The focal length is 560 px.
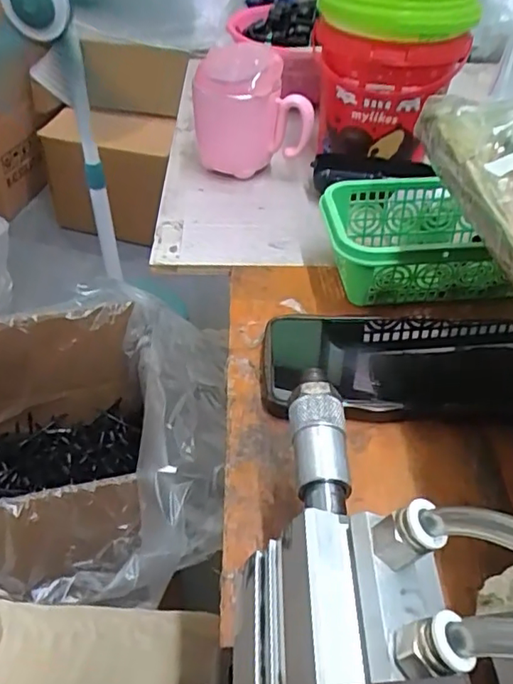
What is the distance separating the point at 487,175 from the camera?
10.34 inches

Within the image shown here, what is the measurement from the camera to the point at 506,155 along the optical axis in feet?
0.870

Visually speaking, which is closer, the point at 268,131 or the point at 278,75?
the point at 278,75

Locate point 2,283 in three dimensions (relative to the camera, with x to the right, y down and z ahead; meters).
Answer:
(-0.521, -0.120, 1.146)

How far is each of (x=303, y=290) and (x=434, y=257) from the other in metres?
0.096

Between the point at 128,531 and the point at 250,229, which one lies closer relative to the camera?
the point at 250,229

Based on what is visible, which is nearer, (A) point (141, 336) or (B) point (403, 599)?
(B) point (403, 599)

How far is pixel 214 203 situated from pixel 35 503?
1.143ft

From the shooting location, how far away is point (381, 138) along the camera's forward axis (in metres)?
0.496

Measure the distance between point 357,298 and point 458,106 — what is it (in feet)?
0.440

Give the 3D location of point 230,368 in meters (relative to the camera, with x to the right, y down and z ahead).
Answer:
(-0.016, 0.017, 0.355)

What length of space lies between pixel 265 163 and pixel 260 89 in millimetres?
77

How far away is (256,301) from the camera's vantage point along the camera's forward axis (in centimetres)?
40.1

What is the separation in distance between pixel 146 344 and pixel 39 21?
21.77 inches

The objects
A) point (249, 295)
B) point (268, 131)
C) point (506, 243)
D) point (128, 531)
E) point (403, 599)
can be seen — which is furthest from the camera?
point (128, 531)

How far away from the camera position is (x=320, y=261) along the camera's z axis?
43.6 centimetres

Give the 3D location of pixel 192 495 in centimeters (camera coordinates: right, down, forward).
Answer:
(-6.6, 15.9, 58.7)

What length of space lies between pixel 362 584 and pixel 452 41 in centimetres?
44.1

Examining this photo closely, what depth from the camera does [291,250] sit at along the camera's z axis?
451 millimetres

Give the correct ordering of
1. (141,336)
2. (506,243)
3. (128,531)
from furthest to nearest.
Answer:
1. (141,336)
2. (128,531)
3. (506,243)

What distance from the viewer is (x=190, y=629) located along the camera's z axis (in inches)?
17.59

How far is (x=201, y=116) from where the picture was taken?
1.730ft

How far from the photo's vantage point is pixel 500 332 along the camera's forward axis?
16.40 inches
